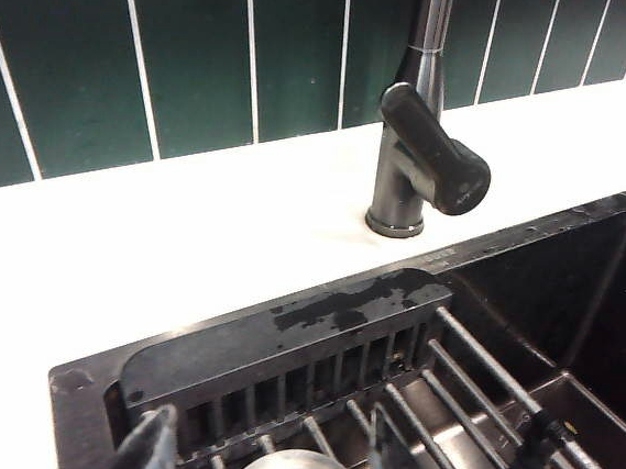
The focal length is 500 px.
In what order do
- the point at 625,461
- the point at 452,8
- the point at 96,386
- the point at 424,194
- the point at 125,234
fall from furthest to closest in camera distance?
the point at 625,461
the point at 452,8
the point at 125,234
the point at 424,194
the point at 96,386

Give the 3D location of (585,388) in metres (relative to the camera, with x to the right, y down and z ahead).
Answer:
(0.287, 0.162, 0.526)

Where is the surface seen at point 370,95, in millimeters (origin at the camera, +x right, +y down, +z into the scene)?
(49, -121, 428)

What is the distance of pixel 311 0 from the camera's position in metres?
0.359

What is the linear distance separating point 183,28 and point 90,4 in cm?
5.6

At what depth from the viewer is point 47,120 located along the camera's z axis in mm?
322

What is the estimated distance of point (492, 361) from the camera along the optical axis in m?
0.301

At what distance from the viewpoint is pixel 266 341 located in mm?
295

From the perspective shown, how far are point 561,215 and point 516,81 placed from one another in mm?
157

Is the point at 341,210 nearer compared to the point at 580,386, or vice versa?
the point at 341,210

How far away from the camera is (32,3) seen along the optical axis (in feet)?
0.934

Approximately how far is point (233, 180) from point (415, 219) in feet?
0.485

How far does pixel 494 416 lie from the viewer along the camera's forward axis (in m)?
0.308

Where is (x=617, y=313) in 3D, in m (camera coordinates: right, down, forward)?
(0.292, 0.076, 0.478)

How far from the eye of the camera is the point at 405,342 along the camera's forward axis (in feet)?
1.137

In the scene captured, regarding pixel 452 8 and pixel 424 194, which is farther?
pixel 452 8

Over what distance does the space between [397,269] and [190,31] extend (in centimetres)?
21.6

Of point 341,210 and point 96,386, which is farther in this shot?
point 341,210

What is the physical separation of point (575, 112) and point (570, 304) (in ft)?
0.727

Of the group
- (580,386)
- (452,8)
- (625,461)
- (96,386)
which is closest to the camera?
(96,386)

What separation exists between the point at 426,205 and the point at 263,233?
150 millimetres

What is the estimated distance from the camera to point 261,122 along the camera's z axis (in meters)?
0.393

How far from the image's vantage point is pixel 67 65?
1.018 feet
